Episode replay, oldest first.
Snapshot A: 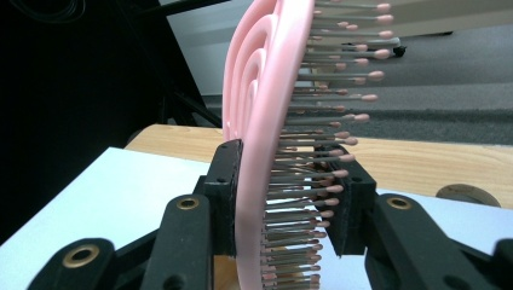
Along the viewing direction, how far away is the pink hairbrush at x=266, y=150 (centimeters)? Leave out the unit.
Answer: 6.5
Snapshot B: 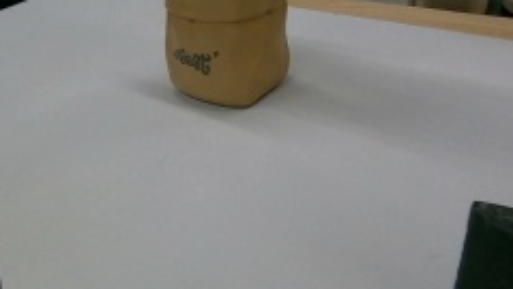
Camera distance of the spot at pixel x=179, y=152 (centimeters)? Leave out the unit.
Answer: 27.4
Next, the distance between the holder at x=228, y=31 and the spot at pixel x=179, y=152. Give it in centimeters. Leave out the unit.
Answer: 7.8
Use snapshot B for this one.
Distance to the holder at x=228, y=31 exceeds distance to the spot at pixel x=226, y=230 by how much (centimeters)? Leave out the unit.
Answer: 6.6
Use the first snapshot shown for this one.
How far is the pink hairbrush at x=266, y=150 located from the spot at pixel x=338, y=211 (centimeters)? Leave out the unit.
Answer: 3.6
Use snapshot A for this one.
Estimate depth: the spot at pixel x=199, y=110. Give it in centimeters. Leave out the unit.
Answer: 149.5
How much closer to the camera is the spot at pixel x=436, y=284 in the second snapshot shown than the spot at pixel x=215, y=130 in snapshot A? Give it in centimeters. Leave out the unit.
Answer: 27.9
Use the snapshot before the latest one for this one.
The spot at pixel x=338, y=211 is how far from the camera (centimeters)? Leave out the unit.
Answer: 8.4
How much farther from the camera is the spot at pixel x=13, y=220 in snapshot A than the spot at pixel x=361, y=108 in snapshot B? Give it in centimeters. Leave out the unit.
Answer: 76.1
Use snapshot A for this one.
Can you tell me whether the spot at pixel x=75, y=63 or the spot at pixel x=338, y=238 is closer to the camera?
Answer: spot at pixel x=338, y=238
